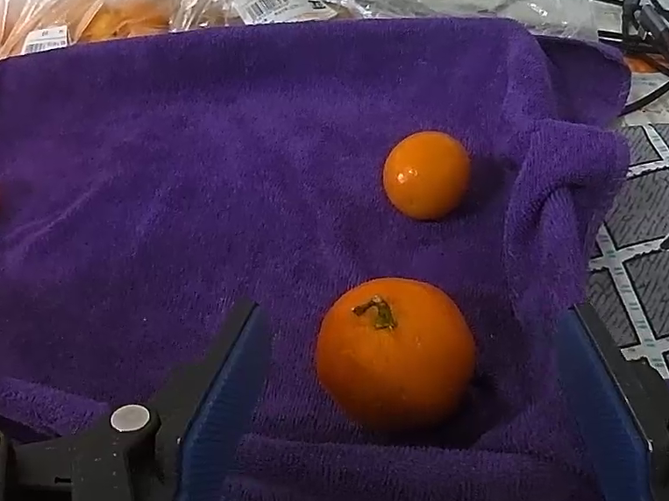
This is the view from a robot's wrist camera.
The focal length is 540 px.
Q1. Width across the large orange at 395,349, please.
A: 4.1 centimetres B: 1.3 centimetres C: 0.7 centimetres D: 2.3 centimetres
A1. A

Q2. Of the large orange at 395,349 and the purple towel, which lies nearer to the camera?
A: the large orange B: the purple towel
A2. A

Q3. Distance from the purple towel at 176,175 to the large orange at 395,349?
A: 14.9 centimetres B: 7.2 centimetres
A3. A

